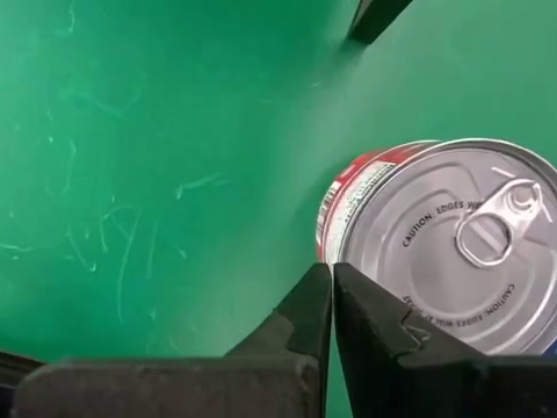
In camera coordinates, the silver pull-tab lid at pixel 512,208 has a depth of 0.112 meters.
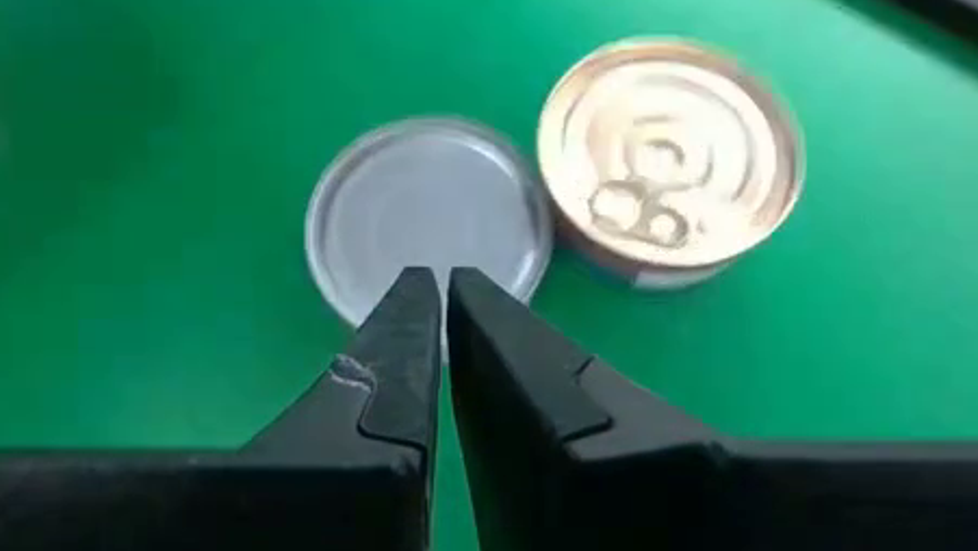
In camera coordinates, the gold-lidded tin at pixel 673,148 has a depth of 0.243 meters.
